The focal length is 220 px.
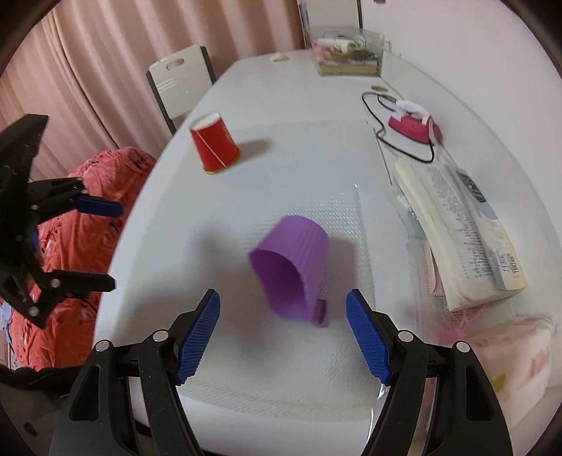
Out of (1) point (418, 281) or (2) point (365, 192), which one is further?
(2) point (365, 192)

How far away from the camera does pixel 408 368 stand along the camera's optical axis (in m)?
0.06

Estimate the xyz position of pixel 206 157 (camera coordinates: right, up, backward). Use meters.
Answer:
(-0.112, 0.124, -0.303)

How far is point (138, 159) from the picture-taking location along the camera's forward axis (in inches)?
45.07

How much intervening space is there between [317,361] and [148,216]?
322 millimetres

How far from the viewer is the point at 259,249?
0.535ft

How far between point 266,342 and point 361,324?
11.9cm

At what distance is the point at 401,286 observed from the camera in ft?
0.61

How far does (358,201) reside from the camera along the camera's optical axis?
24.8 centimetres

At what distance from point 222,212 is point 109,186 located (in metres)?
1.13

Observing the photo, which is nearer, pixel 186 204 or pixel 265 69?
pixel 186 204

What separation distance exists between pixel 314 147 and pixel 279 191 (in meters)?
0.10

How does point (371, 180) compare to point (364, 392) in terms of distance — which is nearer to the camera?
point (364, 392)

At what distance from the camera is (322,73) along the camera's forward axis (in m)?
0.50

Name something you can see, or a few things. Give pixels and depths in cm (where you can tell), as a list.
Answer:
- chair [183, 81]: 86.2 cm
- red bedspread [104, 175]: 91.2 cm
- purple ribbed cup [293, 267]

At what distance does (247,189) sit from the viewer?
0.953 ft

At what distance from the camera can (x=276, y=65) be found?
0.66 metres

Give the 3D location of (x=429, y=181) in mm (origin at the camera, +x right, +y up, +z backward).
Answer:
(182, 69, -212)
